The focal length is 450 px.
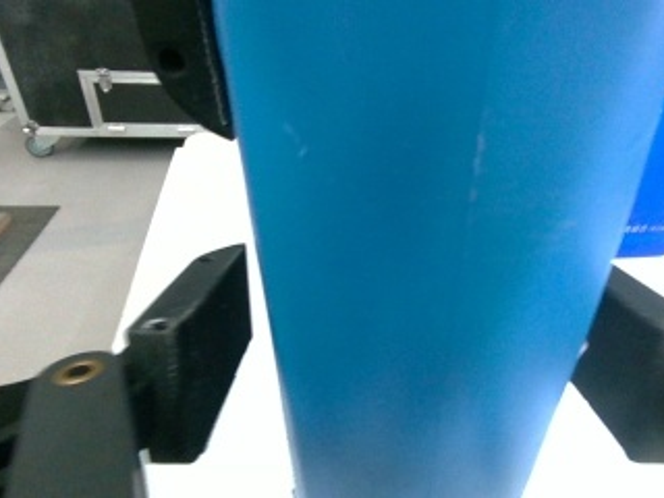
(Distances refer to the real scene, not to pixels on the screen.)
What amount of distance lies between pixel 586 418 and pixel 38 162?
7.027ft

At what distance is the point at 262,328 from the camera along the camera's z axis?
0.853ft

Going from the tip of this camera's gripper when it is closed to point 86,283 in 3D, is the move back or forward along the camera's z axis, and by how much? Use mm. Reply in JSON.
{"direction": "forward", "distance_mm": 1171}

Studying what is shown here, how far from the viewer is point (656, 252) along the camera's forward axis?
0.330 m

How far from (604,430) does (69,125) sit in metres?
2.152

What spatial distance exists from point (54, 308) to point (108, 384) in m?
1.337

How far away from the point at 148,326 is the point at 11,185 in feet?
6.607

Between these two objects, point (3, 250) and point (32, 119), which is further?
point (32, 119)

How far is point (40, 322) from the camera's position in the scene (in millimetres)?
1161

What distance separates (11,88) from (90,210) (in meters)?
0.661

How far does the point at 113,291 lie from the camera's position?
4.137ft

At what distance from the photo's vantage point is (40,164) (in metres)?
1.849

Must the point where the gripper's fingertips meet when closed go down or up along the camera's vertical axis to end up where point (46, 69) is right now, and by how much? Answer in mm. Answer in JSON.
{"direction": "up", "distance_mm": 694}

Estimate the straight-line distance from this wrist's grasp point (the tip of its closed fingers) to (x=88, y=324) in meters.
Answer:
1.236

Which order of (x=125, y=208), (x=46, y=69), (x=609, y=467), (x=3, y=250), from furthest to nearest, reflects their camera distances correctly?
(x=46, y=69) > (x=125, y=208) > (x=3, y=250) > (x=609, y=467)

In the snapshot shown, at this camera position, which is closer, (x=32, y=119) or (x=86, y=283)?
(x=86, y=283)

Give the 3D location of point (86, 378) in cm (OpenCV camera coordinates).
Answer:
(-3.5, 1.9, 6.6)

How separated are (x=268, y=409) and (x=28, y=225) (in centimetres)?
160.6

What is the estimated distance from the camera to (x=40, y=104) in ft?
6.009

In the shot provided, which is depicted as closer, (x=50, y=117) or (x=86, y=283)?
(x=86, y=283)

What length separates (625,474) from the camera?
0.194 meters

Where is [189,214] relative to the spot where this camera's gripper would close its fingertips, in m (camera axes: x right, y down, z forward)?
(-0.123, -0.033, 0.241)

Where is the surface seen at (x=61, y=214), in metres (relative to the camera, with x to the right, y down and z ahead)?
(-0.914, -0.116, 1.559)

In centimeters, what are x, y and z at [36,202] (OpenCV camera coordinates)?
(-103.4, -16.4, 161.7)

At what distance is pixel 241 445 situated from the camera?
0.201 metres

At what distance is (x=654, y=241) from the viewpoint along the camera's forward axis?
323 millimetres

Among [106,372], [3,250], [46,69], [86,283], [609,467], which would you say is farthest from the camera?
[46,69]
